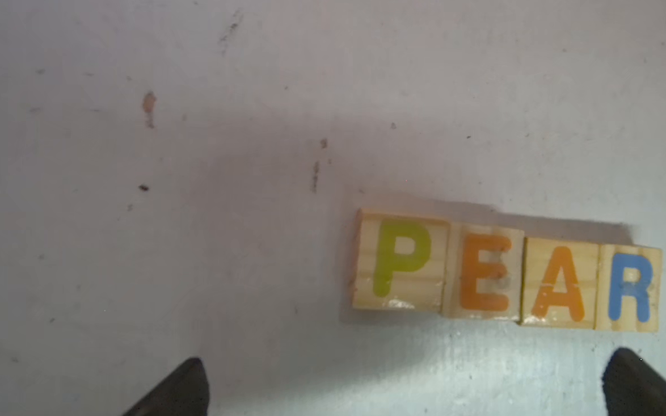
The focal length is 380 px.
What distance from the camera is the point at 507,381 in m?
0.144

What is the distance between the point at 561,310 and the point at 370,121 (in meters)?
0.093

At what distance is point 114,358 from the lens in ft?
0.437

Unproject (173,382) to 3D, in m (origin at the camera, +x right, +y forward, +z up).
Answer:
(-0.035, 0.098, -0.037)

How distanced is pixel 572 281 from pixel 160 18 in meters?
0.164

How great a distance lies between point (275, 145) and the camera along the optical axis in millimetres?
133

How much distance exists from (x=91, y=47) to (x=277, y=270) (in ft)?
0.287

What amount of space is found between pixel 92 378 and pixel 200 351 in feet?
0.099

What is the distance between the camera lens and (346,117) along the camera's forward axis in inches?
5.26

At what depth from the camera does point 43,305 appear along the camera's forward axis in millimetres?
131

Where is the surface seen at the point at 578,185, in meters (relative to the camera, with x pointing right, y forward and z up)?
(0.100, 0.142, 0.008)

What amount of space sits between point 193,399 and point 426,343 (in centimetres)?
7.7

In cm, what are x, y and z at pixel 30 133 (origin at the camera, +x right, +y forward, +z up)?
(-8.9, 12.7, 2.2)

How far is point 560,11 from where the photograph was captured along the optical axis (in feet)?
0.450

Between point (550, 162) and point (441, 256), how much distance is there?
0.061 m

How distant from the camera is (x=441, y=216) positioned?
13.8 centimetres

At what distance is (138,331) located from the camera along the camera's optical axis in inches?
5.24

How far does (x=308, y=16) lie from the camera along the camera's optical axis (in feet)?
0.428
